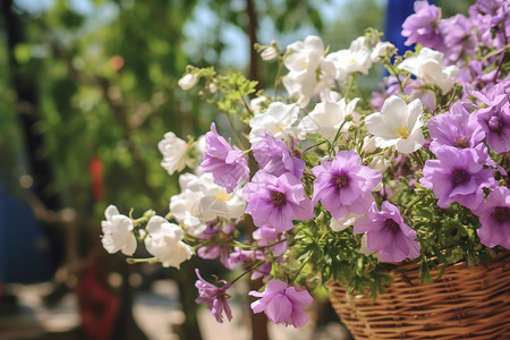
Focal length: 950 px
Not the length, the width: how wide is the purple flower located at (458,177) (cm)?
5.0
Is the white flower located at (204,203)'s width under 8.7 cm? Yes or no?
yes
